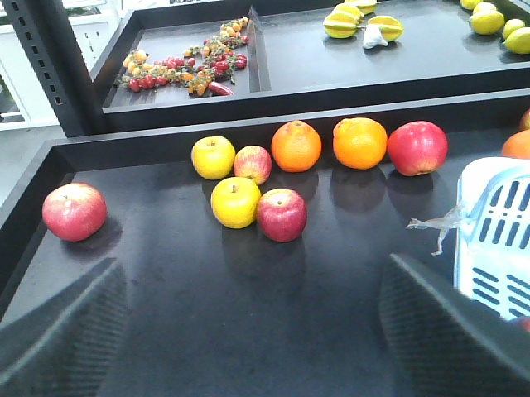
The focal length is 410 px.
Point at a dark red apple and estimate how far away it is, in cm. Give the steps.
Position in the image: (74, 208)
Edge pixels: (59, 188), (91, 235)
Size in the image = √((91 − 59)² + (235 − 188)²) = 57 px
Physical size ≈ 8.8 cm
Distance = focal length × physical size ÷ size in the image = 410 × 8.8 ÷ 57 = 63.3 cm
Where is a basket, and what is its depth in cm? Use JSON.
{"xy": [492, 262], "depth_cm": 55.6}
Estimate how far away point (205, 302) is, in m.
0.555
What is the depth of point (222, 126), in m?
0.782
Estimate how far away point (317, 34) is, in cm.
124.1
